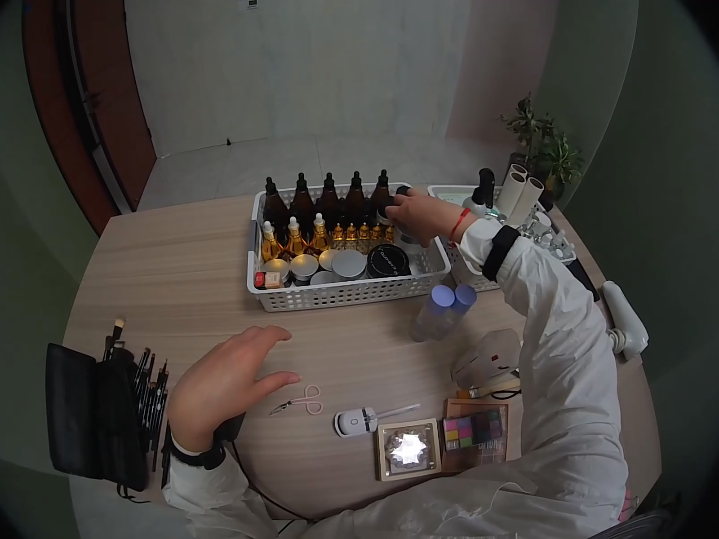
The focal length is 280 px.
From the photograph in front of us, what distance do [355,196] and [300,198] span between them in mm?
108

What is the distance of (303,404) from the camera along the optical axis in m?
0.373

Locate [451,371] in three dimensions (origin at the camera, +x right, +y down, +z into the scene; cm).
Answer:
(15.5, 17.1, 42.3)

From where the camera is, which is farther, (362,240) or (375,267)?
(362,240)

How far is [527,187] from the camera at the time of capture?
532mm

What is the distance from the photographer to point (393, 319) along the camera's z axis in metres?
0.479

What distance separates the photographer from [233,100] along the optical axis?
2028 millimetres

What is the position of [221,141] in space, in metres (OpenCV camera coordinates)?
(-1.297, -1.208, 2.191)

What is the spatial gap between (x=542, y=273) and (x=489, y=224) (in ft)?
0.336

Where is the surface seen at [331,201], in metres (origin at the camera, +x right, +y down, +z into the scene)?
(-0.054, -0.130, 0.522)

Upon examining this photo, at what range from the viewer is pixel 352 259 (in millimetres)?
438

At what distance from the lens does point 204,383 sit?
0.593 ft

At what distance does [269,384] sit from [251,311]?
25.5 centimetres

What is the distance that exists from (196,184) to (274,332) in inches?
79.18

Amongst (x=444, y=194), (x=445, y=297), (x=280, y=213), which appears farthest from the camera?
(x=444, y=194)

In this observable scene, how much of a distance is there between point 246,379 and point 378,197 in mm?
438

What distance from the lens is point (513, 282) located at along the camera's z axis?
0.927 ft

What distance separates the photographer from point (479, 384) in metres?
0.393

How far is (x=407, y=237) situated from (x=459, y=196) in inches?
8.48

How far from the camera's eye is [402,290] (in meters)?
0.480

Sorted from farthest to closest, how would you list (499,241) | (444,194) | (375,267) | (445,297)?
(444,194) > (375,267) > (445,297) > (499,241)

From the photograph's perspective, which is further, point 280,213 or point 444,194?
point 444,194
